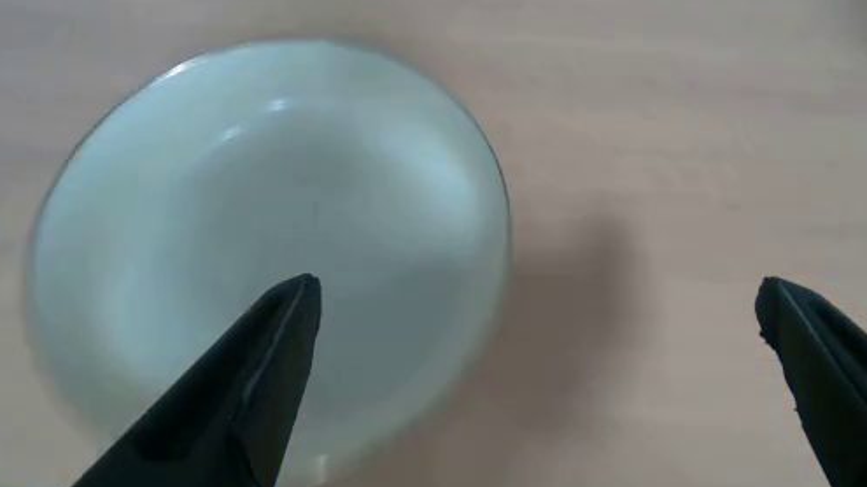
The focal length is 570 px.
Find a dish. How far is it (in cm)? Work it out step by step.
Pixel: (275, 254)
Edges: (45, 203), (494, 313)
Span in the image = sqrt((494 - 45)**2 + (313 - 203)**2) = 462 px
Physical span ~ 14.9 cm
Depth = focal length * physical span / span in the image = 570 * 14.9 / 462 = 18.4 cm
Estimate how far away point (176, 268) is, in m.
0.184
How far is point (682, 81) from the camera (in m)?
0.215
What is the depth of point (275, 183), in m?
0.196
